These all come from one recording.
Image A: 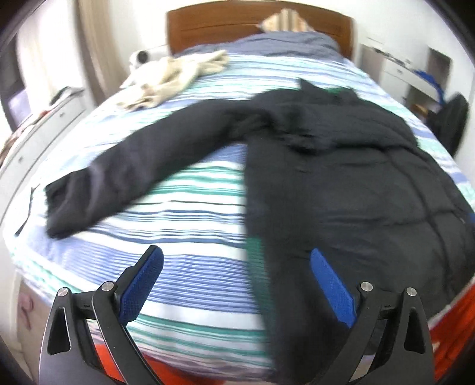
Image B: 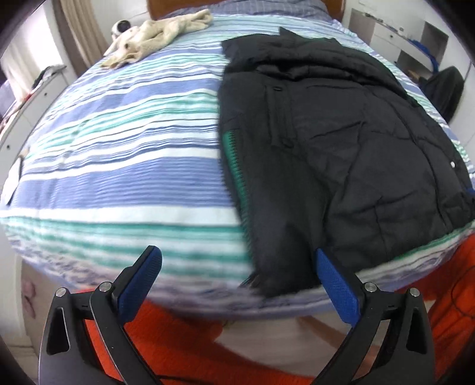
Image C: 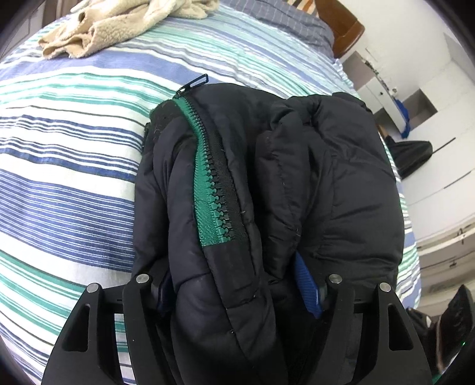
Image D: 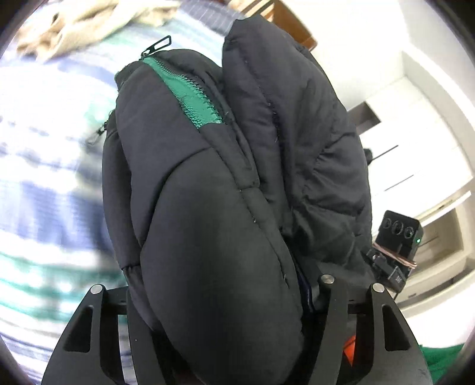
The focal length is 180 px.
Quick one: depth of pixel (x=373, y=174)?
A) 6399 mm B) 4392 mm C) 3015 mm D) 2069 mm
D)
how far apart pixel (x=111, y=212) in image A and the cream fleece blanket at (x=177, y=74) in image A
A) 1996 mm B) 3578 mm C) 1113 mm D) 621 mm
D)
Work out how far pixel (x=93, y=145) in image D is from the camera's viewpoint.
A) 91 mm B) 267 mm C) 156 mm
C)
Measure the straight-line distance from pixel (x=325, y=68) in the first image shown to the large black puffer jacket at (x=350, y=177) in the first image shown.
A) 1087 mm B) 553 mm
A)
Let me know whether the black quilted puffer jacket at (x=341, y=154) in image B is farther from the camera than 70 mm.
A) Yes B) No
A)
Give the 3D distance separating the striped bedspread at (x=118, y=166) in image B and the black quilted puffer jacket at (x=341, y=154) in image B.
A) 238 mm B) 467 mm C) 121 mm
A)
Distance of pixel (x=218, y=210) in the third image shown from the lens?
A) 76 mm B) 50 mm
A)
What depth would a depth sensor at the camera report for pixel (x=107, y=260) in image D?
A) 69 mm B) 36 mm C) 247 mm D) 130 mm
D)
